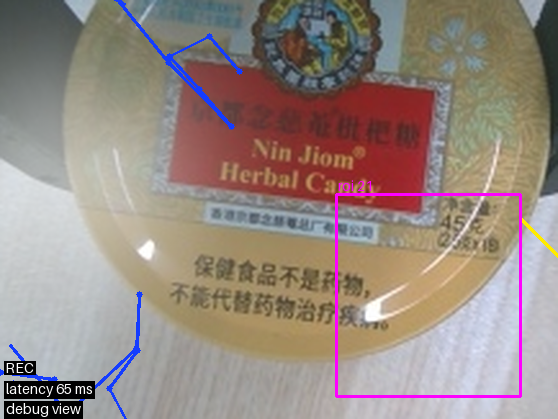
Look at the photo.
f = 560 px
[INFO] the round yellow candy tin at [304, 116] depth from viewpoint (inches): 3
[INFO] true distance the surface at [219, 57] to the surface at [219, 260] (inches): 1
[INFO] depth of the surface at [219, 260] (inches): 3
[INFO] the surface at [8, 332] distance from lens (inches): 5
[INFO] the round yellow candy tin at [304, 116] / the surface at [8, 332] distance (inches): 3
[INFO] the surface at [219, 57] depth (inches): 3
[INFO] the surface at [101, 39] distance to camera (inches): 3
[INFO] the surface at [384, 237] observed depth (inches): 3
